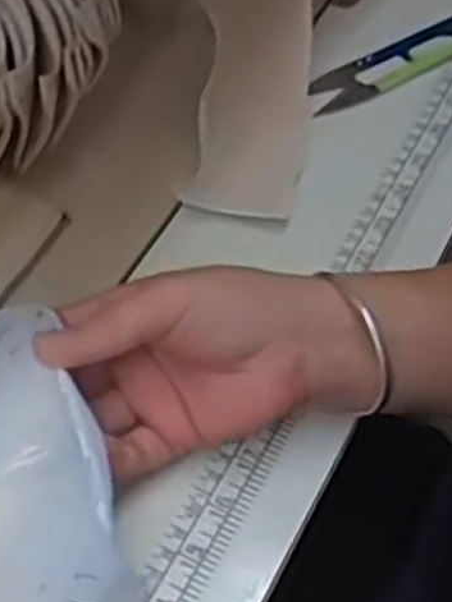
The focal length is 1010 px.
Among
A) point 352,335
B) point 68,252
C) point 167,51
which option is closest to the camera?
point 352,335

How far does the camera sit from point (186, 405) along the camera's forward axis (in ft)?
1.365

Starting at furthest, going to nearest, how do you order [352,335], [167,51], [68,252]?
[167,51]
[68,252]
[352,335]

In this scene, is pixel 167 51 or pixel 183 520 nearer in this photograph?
pixel 183 520

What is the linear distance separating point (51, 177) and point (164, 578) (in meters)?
0.202

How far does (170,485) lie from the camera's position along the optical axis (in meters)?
0.434

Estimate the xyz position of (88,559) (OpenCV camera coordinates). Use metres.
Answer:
(-0.050, 0.095, 0.368)

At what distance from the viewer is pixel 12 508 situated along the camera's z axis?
35.9cm

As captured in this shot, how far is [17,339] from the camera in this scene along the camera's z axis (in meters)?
0.392

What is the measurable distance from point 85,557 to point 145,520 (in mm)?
61

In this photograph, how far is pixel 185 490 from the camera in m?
0.433

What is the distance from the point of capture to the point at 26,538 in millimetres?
361

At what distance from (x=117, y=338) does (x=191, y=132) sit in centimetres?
18.2

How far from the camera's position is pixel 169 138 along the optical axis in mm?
528

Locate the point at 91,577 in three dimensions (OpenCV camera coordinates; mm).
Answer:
(-50, 101, 370)

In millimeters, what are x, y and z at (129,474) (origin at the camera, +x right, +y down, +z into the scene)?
(-38, 69, 399)

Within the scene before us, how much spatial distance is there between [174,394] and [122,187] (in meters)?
0.135

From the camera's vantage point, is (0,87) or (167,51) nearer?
(0,87)

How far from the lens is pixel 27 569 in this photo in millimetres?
361

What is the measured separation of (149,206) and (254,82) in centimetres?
9.5

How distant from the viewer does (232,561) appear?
417 mm

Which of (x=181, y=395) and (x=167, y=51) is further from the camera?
(x=167, y=51)

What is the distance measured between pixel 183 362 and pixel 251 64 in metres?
0.205
